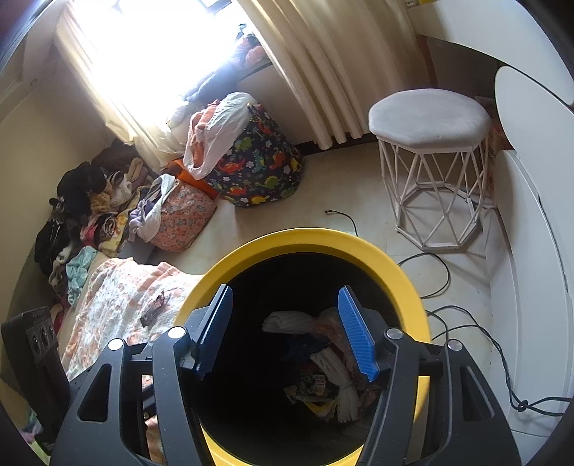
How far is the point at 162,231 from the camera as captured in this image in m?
1.287

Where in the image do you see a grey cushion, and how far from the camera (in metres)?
(430, 119), 0.378 metres

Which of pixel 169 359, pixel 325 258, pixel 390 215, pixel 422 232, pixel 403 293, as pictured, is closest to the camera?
pixel 169 359

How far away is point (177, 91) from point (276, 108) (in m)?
1.146

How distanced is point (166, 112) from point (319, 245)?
188.4cm

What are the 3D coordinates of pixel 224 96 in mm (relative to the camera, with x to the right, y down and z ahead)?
(-360, -828, 1084)

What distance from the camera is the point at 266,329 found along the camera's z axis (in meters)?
0.318

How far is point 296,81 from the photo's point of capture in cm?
83.3

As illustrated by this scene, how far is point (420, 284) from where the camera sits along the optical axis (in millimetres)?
603

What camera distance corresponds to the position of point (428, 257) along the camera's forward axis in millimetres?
637

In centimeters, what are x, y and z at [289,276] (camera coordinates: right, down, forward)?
(0.5, 5.1, 27.4)

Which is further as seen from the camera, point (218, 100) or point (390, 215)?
point (218, 100)

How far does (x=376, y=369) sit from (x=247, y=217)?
1.268m

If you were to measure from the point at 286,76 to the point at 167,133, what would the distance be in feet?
3.583

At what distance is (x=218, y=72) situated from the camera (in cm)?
97.0

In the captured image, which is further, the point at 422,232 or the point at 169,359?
the point at 422,232

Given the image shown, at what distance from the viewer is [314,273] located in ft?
0.853

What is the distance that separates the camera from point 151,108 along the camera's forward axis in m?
1.233

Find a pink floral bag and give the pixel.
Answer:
[182,218]
